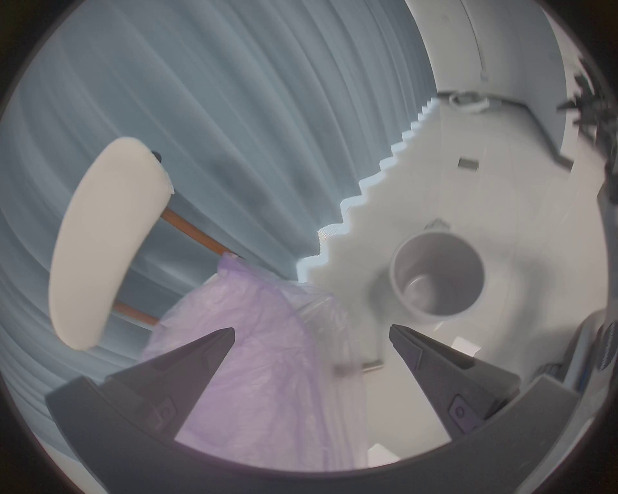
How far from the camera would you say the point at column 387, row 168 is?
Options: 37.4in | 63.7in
37.4in
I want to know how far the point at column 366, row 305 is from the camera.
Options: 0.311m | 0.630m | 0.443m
0.630m
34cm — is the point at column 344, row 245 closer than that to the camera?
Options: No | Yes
No
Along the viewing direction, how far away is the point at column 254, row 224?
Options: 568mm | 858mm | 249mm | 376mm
568mm
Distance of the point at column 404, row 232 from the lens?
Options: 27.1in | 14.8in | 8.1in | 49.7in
27.1in
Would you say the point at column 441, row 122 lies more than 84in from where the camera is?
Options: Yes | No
No
